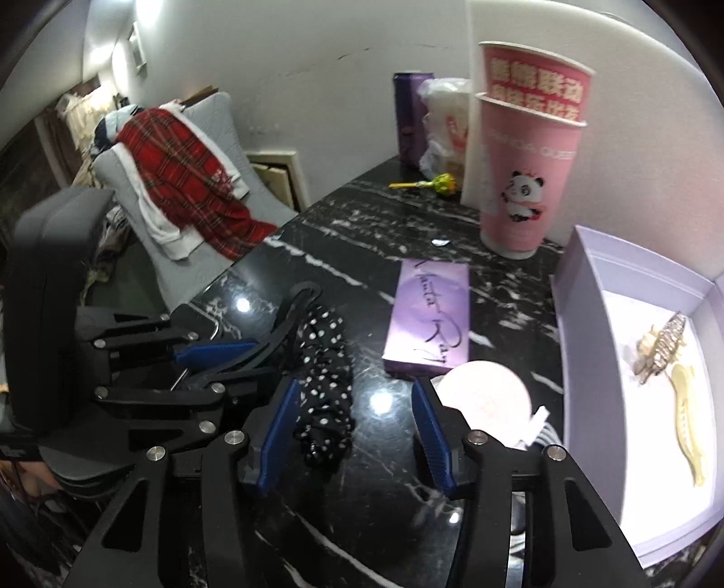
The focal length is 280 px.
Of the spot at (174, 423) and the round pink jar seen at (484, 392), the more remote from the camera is the round pink jar seen at (484, 392).
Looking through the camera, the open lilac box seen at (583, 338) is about 130 millimetres away.
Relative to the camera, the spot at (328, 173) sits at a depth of 723 millimetres.
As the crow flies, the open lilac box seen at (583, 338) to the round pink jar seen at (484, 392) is 83 millimetres.
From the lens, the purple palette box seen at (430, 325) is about 168 millimetres away.
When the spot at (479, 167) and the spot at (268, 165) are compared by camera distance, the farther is the spot at (268, 165).
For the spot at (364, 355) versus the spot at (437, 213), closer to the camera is the spot at (364, 355).
